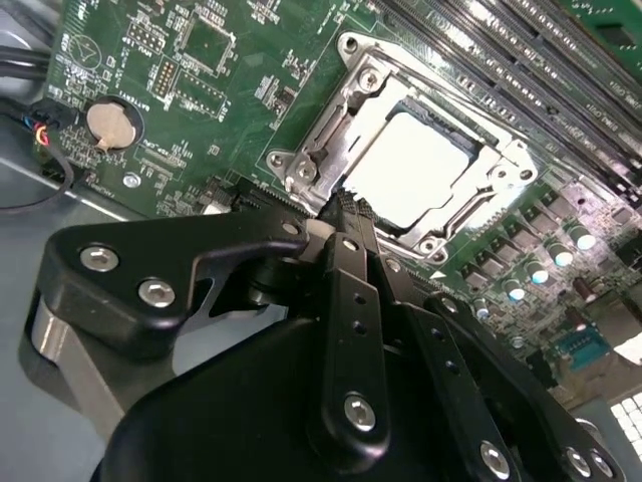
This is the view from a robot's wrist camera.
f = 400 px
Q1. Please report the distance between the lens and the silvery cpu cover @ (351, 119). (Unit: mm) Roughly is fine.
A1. 157

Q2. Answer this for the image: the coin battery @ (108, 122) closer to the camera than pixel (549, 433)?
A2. no

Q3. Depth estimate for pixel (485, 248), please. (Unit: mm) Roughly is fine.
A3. 198

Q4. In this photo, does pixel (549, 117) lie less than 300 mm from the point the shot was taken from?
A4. yes

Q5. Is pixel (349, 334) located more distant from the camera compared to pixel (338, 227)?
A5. no

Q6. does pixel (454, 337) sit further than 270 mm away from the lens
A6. no

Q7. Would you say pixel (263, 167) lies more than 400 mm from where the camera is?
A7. no

